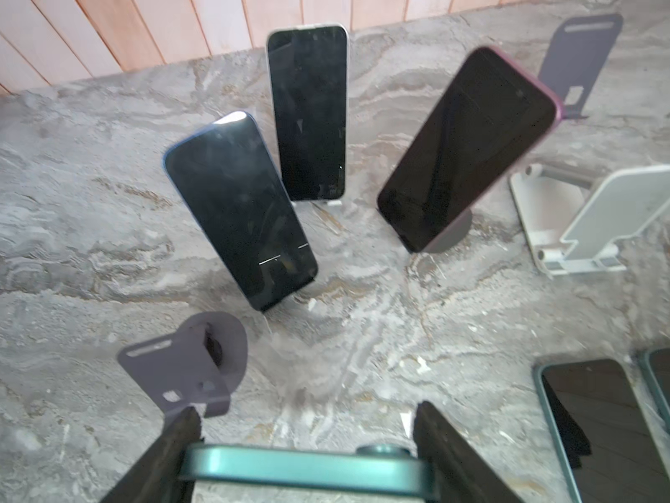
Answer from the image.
the teal slab-shaped phone located at (304, 467) distance from lens ... 6.5cm.
3D dist the teal slab-shaped phone located at (304, 467) to the empty dark-grey plastic stand located at (191, 370) ... 17.1cm.
the empty dark-grey plastic stand located at (191, 370) depth ... 19.9cm.
real distance the point at (498, 293) to the point at (250, 186) ... 25.8cm.
